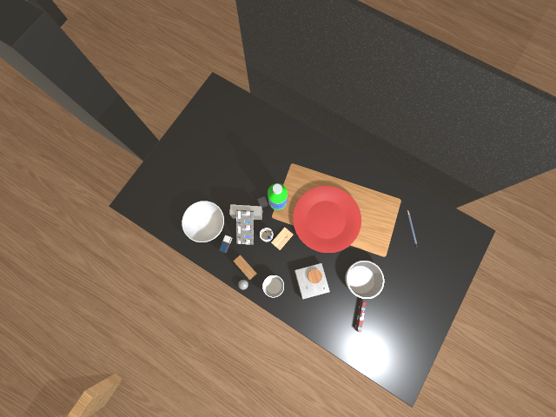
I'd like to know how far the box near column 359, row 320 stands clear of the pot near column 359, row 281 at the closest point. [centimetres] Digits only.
1.1
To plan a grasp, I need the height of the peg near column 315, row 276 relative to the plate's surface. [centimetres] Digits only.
1.3
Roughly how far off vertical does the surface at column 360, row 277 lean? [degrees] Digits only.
90
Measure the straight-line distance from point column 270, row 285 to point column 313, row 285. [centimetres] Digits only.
14.6
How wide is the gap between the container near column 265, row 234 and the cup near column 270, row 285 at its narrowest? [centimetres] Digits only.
11.7
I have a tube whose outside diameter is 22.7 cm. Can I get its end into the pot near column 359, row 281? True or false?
False
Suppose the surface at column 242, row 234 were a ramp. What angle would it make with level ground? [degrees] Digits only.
40
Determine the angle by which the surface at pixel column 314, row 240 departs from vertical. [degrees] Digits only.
70
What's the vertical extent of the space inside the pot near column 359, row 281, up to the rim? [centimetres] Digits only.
5.7
